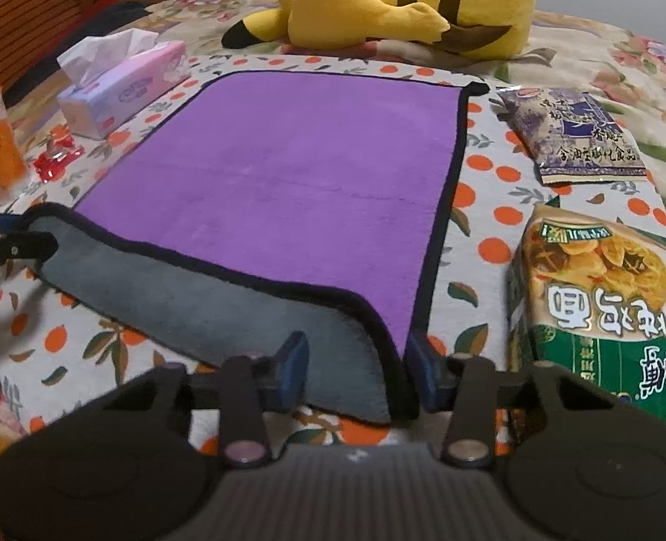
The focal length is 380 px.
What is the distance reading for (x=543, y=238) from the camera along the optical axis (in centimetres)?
16.9

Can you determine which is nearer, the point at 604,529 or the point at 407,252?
the point at 604,529

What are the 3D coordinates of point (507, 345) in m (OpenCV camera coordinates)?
(0.087, 0.039, 0.176)

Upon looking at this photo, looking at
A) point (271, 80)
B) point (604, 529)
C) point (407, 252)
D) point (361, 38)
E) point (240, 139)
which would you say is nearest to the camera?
point (604, 529)

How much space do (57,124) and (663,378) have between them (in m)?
0.666

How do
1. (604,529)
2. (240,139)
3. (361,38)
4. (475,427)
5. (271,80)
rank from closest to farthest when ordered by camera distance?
(604,529), (475,427), (240,139), (271,80), (361,38)

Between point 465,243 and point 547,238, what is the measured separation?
2.42 inches

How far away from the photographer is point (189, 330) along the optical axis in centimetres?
18.6

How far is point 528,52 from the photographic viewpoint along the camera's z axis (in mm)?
454

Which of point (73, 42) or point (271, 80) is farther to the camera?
point (73, 42)

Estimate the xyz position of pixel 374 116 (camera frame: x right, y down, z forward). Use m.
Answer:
(0.036, -0.138, 0.321)

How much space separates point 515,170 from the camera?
0.267 metres

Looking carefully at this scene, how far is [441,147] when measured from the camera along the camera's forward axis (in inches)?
11.13

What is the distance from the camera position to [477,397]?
7.5 cm

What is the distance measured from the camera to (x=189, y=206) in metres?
0.265

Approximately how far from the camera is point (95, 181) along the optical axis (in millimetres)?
310

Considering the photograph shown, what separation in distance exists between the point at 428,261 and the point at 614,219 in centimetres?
16.1

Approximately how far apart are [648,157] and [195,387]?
438mm

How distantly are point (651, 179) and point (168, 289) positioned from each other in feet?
1.314

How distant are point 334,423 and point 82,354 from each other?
159mm

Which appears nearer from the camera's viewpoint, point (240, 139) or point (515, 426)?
point (515, 426)

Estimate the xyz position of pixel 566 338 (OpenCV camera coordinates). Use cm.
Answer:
(9.8, 3.0, 13.7)

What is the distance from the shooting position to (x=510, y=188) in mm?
254
